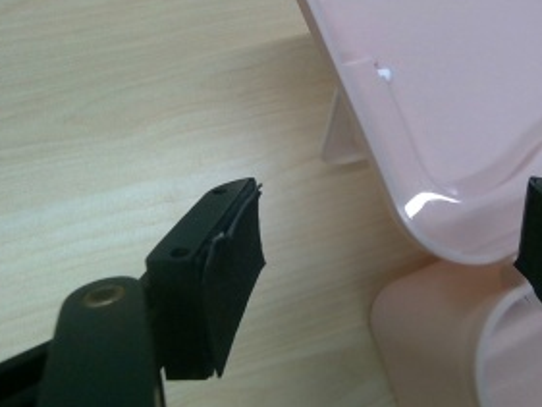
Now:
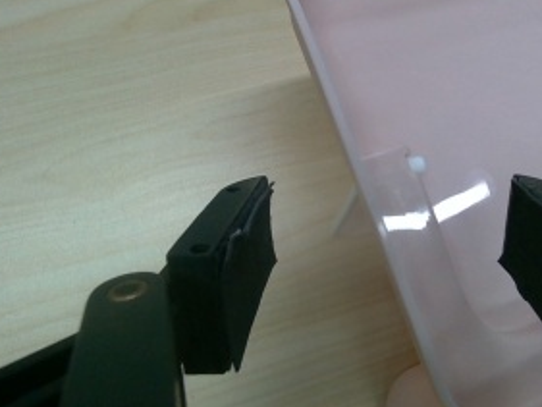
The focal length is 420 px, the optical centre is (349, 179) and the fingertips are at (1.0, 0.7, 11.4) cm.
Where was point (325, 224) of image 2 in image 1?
[315, 160]
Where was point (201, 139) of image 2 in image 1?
[206, 89]
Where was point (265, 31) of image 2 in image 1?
out of view
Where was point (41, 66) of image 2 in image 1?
[67, 26]
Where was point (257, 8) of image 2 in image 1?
out of view
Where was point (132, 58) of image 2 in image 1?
[145, 20]
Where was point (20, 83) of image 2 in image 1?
[49, 40]
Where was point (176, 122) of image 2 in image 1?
[184, 74]
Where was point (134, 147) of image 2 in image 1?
[148, 94]
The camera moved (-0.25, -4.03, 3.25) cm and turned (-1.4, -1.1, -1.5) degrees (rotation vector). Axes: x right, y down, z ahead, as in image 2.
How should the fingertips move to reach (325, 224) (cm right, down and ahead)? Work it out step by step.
Same point in image 1: (315, 160)
Lens distortion: small
Corrected for the turn = (315, 160) rotated by (1.4, 1.1, 1.5) degrees = (324, 149)
Shift in y = 149 − 224 = -75 px
Pixels from centre = 149 − 179 = -30 px
Depth = (focal length × move down − pixels from centre × move ahead) / shift = (420 × (-4.03) − (-30) × 3.25) / (-75) = (-1692.6 − (-97.5)) / (-75) = -1595.1 / (-75) = 21.3 cm
Right of the camera = (x − centre x) × depth / focal length = (325 − 349) × 21.3 / 420 = -1.2 cm
Down from the camera = (y − centre y) × depth / focal length = (224 − 179) × 21.3 / 420 = 2.3 cm
Offset = (right, down, depth) − fingertips = (-1.2, 2.3, 21.3) − (1.0, 0.7, 11.4) = (-2.2, 1.6, 9.9) cm
Between the fingers? no
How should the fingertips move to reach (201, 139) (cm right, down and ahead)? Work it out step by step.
Same point in image 1: (206, 89)
Lens distortion: small
Corrected for the turn = (206, 89) rotated by (1.4, 1.1, 1.5) degrees = (217, 75)
Shift in y = 75 − 139 = -64 px
Pixels from centre = 75 − 179 = -104 px
Depth = (focal length × move down − pixels from centre × move ahead) / shift = (420 × (-4.03) − (-104) × 3.25) / (-64) = (-1692.6 − (-338)) / (-64) = -1354.6 / (-64) = 21.2 cm
Right of the camera = (x − centre x) × depth / focal length = (201 − 349) × 21.2 / 420 = -7.5 cm
Down from the camera = (y − centre y) × depth / focal length = (139 − 179) × 21.2 / 420 = -2.0 cm
Offset = (right, down, depth) − fingertips = (-7.5, -2.0, 21.2) − (1.0, 0.7, 11.4) = (-8.5, -2.7, 9.8) cm
Between the fingers? no
